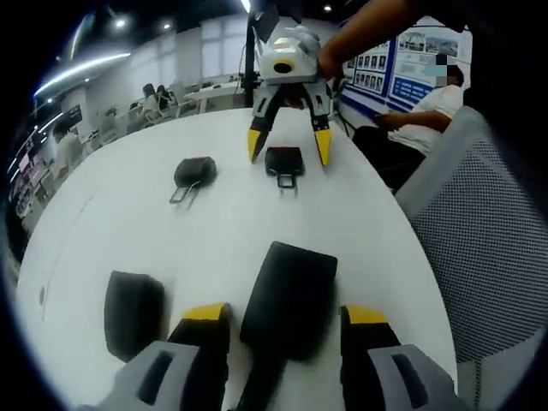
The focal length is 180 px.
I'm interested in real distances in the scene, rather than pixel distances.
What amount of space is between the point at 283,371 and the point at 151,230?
19.5 cm

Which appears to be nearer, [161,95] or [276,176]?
[276,176]

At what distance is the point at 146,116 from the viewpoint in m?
2.543

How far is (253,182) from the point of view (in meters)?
0.229

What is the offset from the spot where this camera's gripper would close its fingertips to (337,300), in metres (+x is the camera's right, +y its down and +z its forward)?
(0.040, 0.004, 0.013)

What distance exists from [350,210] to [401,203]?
9.5 centimetres

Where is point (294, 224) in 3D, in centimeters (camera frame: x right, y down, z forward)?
(1.2, 0.3, 18.2)

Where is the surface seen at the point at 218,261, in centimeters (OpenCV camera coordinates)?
(-5.7, 3.5, 15.1)

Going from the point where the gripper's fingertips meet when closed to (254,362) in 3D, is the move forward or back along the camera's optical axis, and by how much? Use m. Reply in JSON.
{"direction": "back", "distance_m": 0.020}

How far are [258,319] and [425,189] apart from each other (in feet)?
0.808

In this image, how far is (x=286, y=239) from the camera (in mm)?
170

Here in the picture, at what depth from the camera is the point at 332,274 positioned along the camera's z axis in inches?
4.58

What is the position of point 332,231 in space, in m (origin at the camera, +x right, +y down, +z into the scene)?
(0.050, 0.010, 0.177)

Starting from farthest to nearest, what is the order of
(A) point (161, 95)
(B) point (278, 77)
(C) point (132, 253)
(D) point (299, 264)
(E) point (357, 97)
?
1. (A) point (161, 95)
2. (E) point (357, 97)
3. (B) point (278, 77)
4. (C) point (132, 253)
5. (D) point (299, 264)

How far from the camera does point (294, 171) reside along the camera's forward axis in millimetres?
233

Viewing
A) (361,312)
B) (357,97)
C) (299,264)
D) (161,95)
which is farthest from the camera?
(161,95)

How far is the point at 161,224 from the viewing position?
177 mm

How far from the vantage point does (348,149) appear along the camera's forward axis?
0.318 meters

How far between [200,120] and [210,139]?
0.215 meters

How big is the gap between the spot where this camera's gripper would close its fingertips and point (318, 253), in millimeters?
43

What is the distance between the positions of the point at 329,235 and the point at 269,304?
3.75 inches

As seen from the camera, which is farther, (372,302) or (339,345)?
(372,302)

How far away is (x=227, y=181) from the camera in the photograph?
0.230 m

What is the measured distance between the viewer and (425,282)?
134mm

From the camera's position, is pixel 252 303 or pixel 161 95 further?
pixel 161 95

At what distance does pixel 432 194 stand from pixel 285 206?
7.73 inches

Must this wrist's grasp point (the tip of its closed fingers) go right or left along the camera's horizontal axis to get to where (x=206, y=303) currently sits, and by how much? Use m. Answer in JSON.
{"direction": "left", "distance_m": 0.064}
